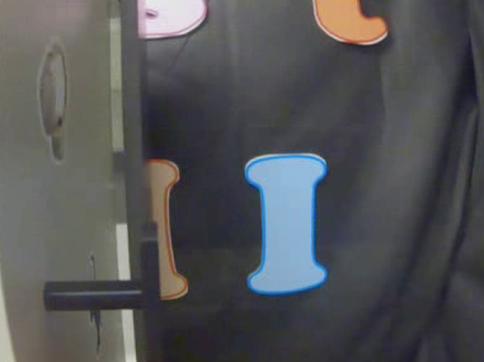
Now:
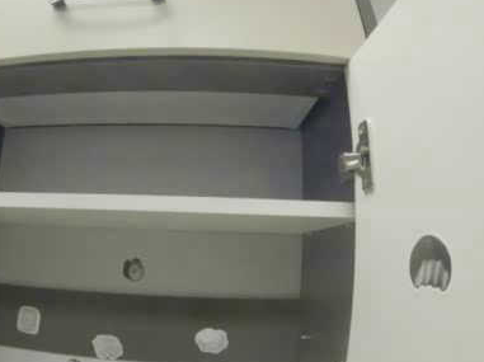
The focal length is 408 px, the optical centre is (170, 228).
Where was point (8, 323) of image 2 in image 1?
out of view
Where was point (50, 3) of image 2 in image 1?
out of view
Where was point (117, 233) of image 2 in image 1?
out of view
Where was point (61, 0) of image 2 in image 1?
out of view
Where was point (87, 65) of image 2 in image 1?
out of view
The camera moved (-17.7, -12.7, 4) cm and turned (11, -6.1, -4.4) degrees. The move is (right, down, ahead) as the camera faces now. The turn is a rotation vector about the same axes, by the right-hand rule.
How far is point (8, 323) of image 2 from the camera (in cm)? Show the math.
Match in image 1: out of view, so can't triangulate
Depth ≈ 59.9 cm
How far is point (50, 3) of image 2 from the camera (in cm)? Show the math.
Match in image 1: out of view, so can't triangulate
Depth ≈ 33.6 cm
